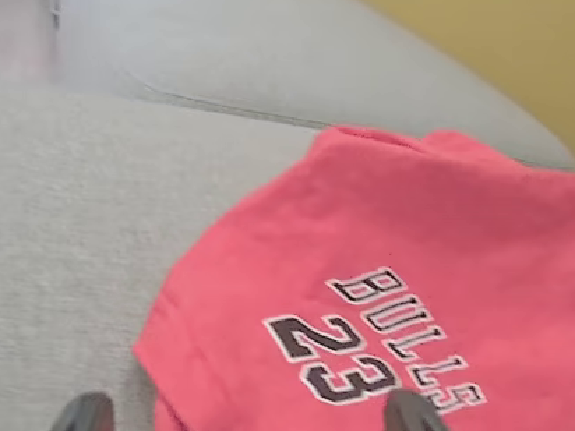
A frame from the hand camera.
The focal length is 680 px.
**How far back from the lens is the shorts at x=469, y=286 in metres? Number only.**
0.243

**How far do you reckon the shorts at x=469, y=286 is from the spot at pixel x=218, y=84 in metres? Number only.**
0.468

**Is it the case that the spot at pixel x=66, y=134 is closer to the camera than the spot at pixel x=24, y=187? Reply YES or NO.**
NO

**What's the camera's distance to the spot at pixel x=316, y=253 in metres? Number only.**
0.236

